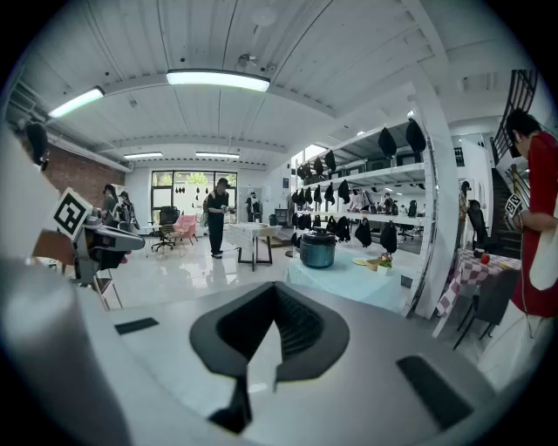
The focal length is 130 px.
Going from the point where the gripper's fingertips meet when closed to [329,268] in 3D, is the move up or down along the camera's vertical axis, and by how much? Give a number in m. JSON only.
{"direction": "down", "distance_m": 0.296}

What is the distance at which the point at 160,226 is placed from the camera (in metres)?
2.873

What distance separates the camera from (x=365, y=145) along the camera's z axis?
51.25 inches

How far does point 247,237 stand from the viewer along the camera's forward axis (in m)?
1.987

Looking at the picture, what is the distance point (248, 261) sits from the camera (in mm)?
2441

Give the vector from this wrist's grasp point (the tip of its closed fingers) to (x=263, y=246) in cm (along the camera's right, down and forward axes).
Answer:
(-38.2, 67.6, 347.8)

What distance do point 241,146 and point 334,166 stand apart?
273.7 centimetres

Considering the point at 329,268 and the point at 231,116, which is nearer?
the point at 329,268

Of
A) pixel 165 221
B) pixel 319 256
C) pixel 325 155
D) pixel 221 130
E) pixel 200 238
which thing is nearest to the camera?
pixel 319 256

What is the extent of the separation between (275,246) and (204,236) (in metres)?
2.757

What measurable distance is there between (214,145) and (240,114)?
1343 mm

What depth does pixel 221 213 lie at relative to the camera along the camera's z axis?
8.239 feet

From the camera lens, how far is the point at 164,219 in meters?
3.148

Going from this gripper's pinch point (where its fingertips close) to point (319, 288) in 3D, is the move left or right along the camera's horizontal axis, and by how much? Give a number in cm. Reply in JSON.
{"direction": "right", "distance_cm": 24.2}

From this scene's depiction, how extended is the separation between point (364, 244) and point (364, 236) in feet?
0.322

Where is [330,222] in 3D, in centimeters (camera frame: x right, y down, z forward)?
(67.9, 3.5, 161.4)

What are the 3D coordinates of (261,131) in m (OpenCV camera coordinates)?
(-0.379, -2.116, 2.812)

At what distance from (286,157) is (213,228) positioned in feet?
9.956

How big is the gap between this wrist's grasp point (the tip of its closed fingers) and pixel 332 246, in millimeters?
875

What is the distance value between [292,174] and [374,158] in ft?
15.936

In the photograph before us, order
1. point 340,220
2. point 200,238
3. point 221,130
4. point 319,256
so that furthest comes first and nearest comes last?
point 200,238 → point 221,130 → point 340,220 → point 319,256

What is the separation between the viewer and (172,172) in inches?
166.36

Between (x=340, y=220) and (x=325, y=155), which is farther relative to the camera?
(x=325, y=155)

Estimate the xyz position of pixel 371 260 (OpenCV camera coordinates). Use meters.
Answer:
(0.740, 0.324, 0.882)

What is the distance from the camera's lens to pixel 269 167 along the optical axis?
5.233 metres

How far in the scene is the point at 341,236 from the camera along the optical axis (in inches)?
53.91

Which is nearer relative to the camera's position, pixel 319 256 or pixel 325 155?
pixel 319 256
